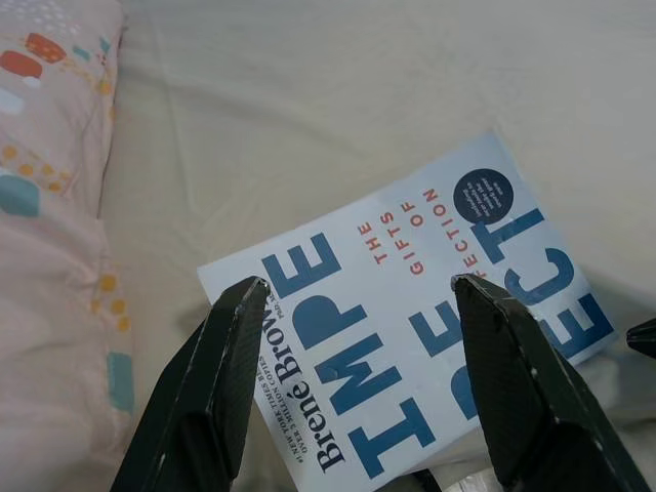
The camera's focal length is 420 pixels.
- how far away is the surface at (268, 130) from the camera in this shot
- Estimated at 39 cm.
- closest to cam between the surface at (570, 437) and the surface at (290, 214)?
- That's the surface at (570, 437).
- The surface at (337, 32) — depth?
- 48 cm, roughly.
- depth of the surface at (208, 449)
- Maybe 7 cm.
